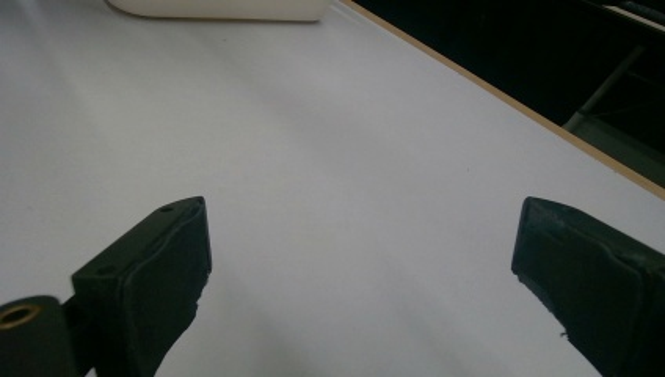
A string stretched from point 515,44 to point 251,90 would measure 1.47 m.
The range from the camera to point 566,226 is 0.08 m.
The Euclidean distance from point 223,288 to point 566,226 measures 0.12 m.
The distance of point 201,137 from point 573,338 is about 0.20 m.
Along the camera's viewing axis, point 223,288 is 0.14 m out.
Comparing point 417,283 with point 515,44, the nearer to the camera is point 417,283.
